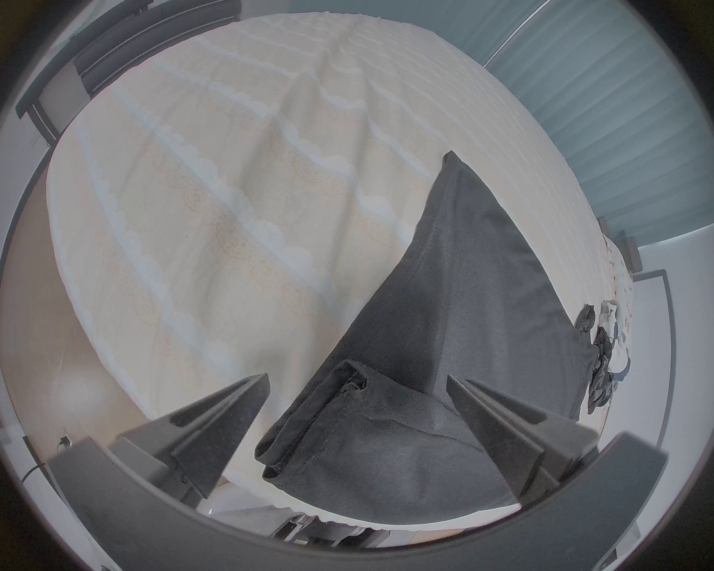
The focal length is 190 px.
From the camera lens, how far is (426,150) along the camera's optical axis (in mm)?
175

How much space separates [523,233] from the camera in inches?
8.34

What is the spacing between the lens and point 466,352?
0.144 m

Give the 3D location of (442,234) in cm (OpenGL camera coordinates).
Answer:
(7.5, 4.4, -15.6)

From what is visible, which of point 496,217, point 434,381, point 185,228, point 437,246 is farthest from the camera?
point 496,217

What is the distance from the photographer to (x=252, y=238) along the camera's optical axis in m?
0.114

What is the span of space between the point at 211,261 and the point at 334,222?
8.5cm

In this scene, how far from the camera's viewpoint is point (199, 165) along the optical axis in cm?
10.7

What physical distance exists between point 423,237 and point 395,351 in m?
0.092

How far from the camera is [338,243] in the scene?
130 mm

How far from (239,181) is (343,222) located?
0.265 feet

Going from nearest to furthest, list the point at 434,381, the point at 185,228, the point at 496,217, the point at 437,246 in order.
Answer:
the point at 185,228 < the point at 434,381 < the point at 437,246 < the point at 496,217

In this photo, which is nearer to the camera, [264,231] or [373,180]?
[264,231]

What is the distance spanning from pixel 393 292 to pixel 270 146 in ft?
0.484

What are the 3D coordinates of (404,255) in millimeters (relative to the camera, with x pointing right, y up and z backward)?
(37, 23, -144)

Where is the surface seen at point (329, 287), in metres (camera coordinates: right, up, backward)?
(-0.017, -0.001, -0.124)

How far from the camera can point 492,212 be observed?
17.9cm

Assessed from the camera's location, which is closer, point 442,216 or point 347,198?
point 347,198

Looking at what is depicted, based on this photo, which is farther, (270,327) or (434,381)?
(434,381)

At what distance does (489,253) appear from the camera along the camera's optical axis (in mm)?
167

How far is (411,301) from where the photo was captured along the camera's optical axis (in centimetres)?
13.5

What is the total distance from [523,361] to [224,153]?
35.2 cm
